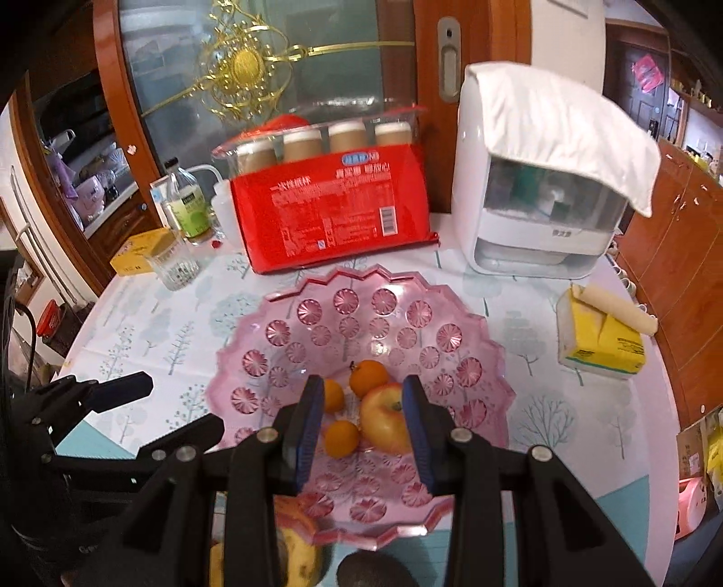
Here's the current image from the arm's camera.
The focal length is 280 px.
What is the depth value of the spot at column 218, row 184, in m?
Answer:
0.402 m
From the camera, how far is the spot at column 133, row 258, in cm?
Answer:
45.1 cm
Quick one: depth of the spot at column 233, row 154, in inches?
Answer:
12.6 in
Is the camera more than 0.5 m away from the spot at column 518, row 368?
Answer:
No
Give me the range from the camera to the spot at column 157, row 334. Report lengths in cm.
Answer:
36.3 cm
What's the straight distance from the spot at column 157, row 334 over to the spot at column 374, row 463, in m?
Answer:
0.390 m
